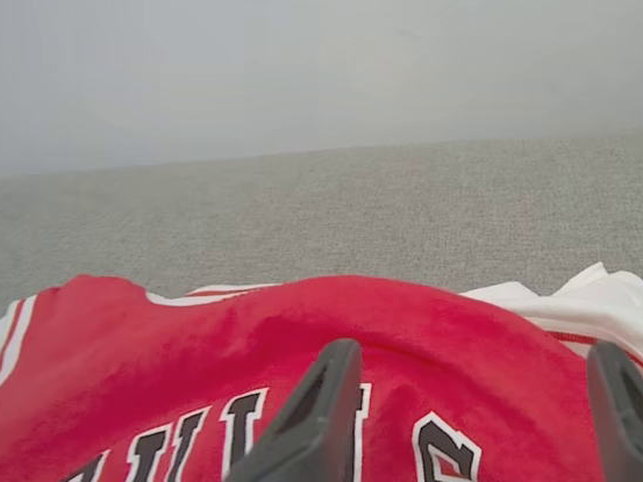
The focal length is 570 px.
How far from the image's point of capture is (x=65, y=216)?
427mm

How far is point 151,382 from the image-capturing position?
223 mm

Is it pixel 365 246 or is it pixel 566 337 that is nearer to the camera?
pixel 566 337

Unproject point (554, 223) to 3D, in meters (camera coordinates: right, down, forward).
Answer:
(0.123, -0.010, 0.292)

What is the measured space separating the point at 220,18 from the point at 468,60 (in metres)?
0.257

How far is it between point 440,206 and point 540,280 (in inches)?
3.54

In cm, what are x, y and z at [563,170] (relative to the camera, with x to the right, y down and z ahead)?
(15.0, -4.5, 34.1)

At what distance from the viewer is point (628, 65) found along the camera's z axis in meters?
0.542

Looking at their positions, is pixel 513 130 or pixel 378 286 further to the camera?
pixel 513 130

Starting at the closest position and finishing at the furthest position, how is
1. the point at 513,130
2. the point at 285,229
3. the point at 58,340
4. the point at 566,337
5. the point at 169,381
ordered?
1. the point at 566,337
2. the point at 169,381
3. the point at 58,340
4. the point at 285,229
5. the point at 513,130

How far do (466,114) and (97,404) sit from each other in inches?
19.89

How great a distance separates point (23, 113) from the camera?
77.5 cm

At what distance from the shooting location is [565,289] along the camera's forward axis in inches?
9.66

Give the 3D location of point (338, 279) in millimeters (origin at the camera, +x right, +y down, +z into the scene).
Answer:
(7, 14, 215)

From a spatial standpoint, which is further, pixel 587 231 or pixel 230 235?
pixel 230 235

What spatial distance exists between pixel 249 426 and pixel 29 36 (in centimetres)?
65.5

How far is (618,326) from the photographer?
0.576 ft

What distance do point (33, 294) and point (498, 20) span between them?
18.03 inches

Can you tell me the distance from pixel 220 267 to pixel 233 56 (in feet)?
1.292

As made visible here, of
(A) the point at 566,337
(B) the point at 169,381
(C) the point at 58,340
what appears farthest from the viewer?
(C) the point at 58,340

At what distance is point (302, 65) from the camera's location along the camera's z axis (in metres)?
0.642

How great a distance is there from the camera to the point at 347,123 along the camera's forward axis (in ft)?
2.203

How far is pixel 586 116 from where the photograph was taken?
587 mm
